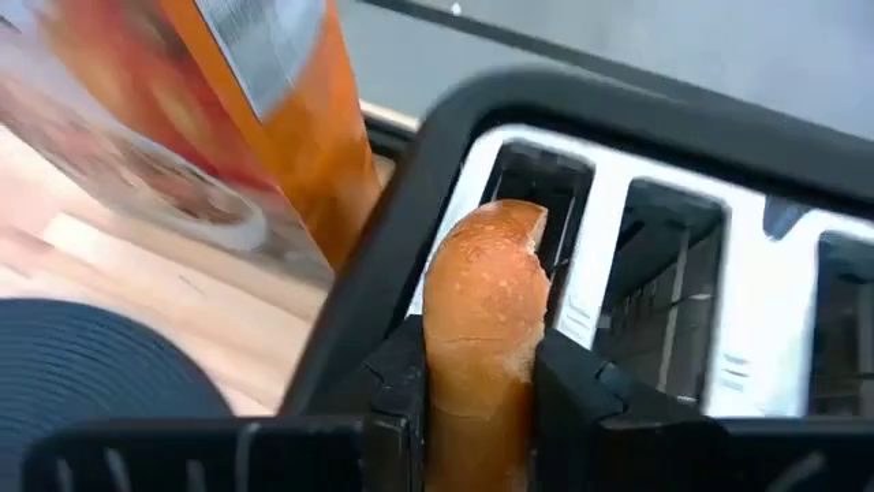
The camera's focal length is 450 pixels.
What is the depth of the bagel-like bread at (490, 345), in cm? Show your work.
Actual span ~ 2.1 cm
Edges: (426, 345), (536, 345)
Apparent span = 536 - 426 = 110 px
Distance from the camera = focal length * actual span / apparent span = 450 * 2.1 / 110 = 8.6 cm
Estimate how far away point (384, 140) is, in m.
0.34
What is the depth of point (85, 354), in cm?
28.4
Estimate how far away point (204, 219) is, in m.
0.24
